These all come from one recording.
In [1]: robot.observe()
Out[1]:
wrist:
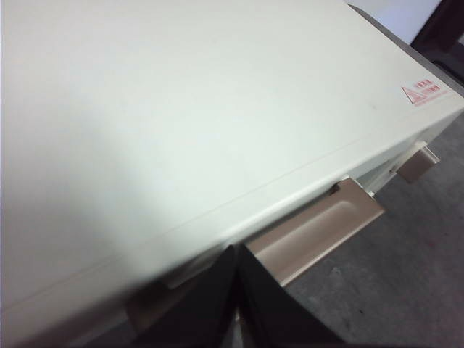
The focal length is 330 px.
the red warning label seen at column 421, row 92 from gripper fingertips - 8 inches
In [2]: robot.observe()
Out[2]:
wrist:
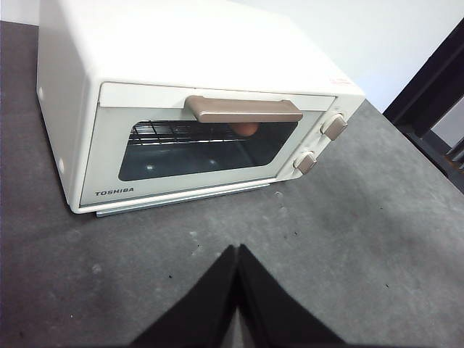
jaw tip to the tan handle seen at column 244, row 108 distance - 9 inches
